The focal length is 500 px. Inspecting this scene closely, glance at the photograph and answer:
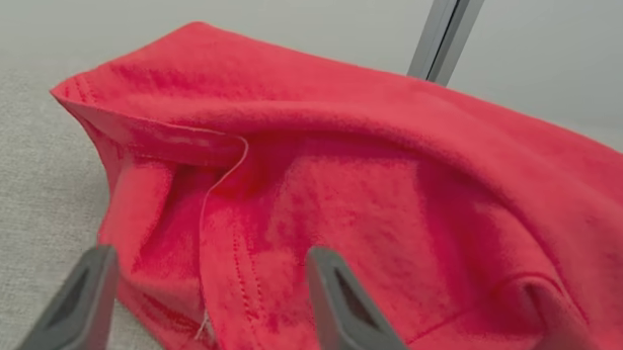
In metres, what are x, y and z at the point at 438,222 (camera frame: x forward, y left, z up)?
(0.155, -0.037, -0.014)

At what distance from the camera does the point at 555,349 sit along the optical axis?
0.153m

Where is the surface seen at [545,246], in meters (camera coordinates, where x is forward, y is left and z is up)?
(0.149, -0.064, -0.020)

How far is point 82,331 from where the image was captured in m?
0.074

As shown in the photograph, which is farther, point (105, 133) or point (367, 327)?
point (105, 133)

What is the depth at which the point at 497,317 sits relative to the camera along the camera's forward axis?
0.149 metres

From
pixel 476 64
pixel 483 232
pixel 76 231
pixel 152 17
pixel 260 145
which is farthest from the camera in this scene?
pixel 476 64

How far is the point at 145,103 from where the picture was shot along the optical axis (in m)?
0.186

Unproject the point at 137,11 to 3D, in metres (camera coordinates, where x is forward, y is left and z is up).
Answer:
(0.652, 0.229, 0.217)

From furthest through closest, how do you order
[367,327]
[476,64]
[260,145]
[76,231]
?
[476,64]
[76,231]
[260,145]
[367,327]

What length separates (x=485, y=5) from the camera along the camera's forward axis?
716mm

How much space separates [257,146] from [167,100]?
0.044m

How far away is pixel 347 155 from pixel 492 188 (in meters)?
0.042

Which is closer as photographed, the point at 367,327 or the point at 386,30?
the point at 367,327

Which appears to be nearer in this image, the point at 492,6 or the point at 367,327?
the point at 367,327

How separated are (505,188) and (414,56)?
24.06 inches

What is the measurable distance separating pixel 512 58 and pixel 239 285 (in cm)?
69.9

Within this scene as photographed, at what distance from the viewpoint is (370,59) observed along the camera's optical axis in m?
0.719

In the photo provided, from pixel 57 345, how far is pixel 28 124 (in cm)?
24.9

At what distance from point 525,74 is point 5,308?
29.68 inches

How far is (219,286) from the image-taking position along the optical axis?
151 millimetres

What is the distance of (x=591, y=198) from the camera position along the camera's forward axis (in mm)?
166

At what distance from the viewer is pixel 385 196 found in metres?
0.155
